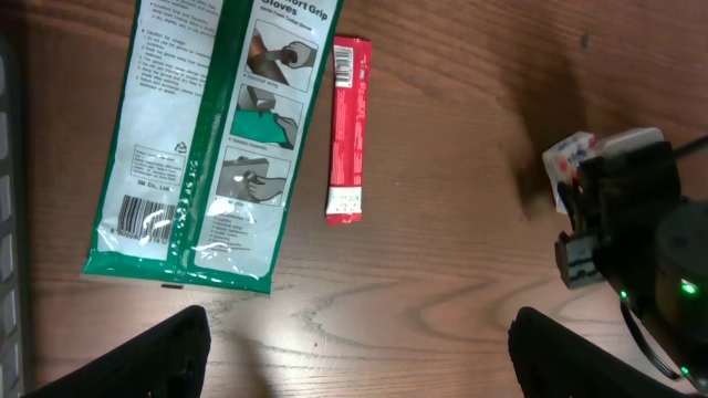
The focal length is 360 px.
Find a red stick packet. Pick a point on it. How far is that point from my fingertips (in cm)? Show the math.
Where the fingertips would meet: pixel (353, 326), depth ≈ 9.5 cm
Red stick packet: pixel (352, 48), depth ≈ 29.3 cm
Ahead = object depth - fingertip depth = 29.3 - 9.5 = 19.8 cm
Right of the fingertips ≈ -0.3 cm
Down from the fingertips ≈ -15.8 cm
Straight-line distance = √(ahead² + right² + down²) = √(19.8² + (-0.3)² + (-15.8)²) = 25.3 cm
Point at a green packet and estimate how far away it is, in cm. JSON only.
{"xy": [227, 56], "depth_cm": 25.9}
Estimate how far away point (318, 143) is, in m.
0.307
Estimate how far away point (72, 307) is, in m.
0.277
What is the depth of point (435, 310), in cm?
38.1
